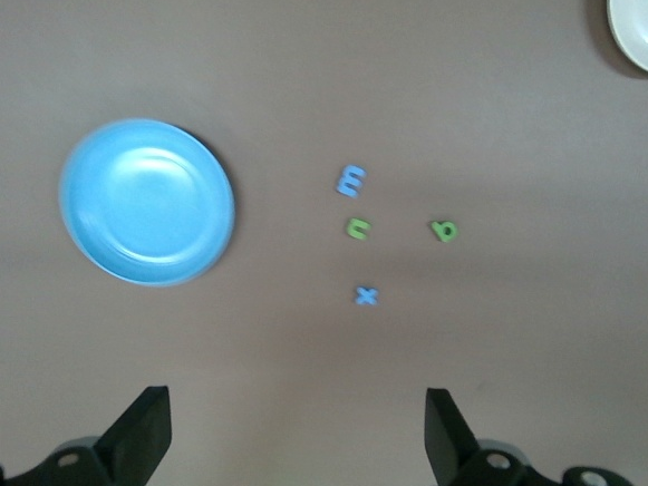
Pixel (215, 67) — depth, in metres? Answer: Pixel (215, 67) sits about 0.510 metres away.
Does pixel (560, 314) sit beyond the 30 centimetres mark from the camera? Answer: Yes.
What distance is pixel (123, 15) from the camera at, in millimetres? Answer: 490 millimetres or so.
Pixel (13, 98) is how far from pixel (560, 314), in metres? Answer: Just about 0.760 metres.
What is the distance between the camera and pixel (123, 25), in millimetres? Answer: 493 millimetres.
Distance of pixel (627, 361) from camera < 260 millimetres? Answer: No.
